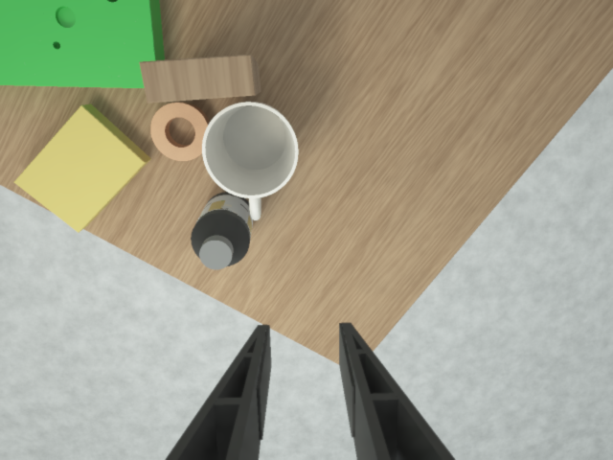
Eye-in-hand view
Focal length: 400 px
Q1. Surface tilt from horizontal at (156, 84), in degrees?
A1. 0

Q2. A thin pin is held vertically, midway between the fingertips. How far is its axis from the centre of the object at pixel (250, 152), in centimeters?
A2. 4.4

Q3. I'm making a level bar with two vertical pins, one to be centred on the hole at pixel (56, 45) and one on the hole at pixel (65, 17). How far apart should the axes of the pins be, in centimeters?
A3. 2.7

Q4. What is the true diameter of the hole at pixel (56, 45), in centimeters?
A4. 0.7

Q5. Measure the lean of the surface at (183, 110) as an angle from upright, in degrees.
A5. 90

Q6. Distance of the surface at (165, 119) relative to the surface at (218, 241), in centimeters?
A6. 15.5

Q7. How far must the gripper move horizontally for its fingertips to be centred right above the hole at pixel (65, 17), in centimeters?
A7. 24.7

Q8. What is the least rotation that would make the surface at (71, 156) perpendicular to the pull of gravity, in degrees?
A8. 0

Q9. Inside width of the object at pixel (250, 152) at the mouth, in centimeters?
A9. 8.2

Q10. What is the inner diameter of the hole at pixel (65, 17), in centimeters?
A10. 1.8

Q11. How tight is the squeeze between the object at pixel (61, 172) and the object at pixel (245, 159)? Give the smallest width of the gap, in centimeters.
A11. 7.9

